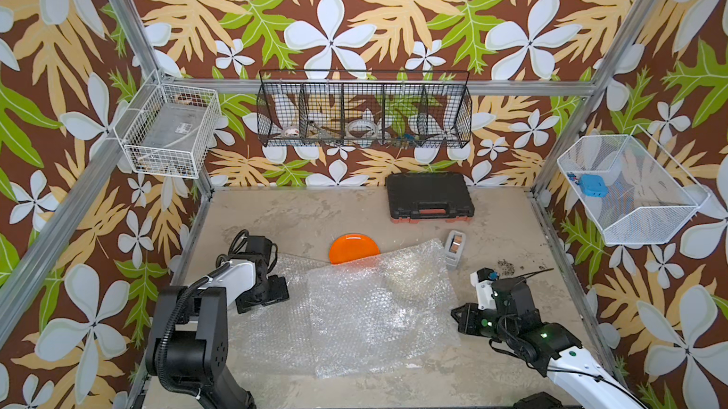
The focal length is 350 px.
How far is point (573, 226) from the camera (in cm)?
108.3
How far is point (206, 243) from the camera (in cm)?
110.4
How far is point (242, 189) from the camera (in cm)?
126.9
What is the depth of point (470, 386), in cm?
82.4
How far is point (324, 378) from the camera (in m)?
0.800
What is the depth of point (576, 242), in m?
1.060
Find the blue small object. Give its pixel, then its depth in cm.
(595, 185), 87.4 cm
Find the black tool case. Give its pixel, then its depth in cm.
(416, 197), 120.8 cm
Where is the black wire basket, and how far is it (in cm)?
(303, 109), 98.3 cm
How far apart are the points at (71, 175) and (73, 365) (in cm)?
36.7
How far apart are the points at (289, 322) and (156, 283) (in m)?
0.396
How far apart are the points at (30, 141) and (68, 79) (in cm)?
16.0
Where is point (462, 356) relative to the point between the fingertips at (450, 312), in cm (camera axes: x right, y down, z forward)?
3.8, 11.8, 2.9
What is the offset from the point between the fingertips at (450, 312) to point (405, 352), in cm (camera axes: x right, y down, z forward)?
-10.8, 9.7, -0.2
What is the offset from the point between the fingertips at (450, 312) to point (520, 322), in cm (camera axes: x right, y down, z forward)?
6.9, -3.5, -20.8
